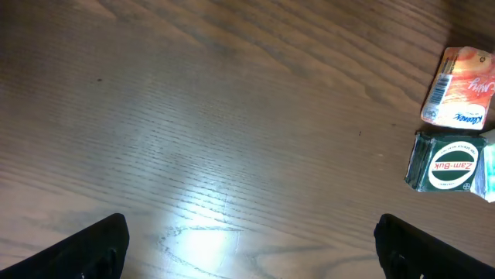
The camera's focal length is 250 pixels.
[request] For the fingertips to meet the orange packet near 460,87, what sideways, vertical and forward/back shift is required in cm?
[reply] Right by 20 cm, up by 1 cm, forward by 16 cm.
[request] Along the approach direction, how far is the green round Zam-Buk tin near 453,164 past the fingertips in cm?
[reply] 16 cm.
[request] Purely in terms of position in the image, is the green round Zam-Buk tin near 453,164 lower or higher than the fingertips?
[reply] Higher.
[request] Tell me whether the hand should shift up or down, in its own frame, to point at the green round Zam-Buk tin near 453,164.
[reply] Down.
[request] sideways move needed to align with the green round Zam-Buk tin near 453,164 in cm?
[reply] Right by 22 cm.
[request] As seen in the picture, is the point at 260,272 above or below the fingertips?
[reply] Below.
